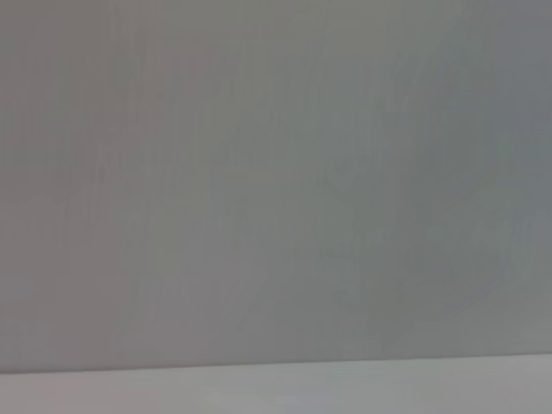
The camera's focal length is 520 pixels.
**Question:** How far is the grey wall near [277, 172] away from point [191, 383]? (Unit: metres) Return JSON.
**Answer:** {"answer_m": 0.155}

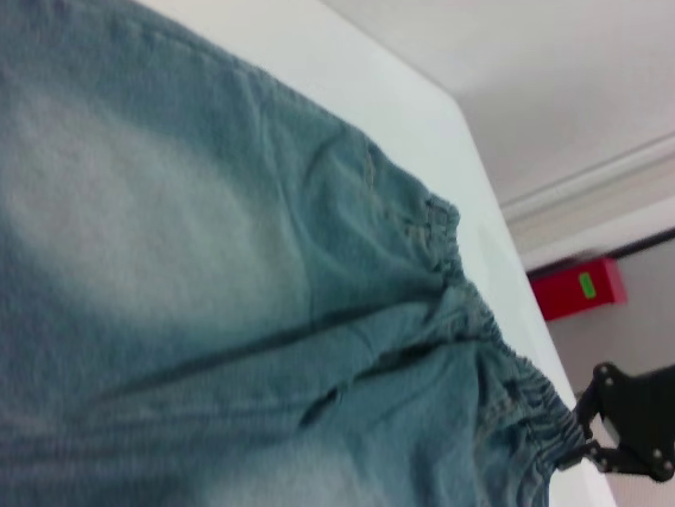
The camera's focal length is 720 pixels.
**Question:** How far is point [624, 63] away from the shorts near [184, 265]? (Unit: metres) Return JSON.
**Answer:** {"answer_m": 0.763}

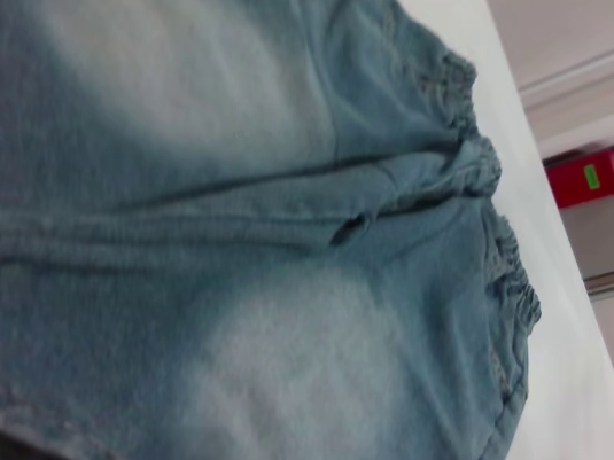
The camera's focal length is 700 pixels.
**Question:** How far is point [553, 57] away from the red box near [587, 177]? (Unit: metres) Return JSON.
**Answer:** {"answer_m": 1.243}

